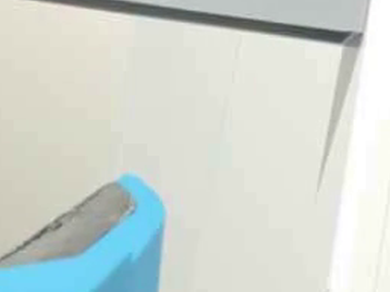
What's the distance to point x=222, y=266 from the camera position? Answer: Approximately 0.334m.
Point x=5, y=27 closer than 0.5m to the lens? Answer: No.
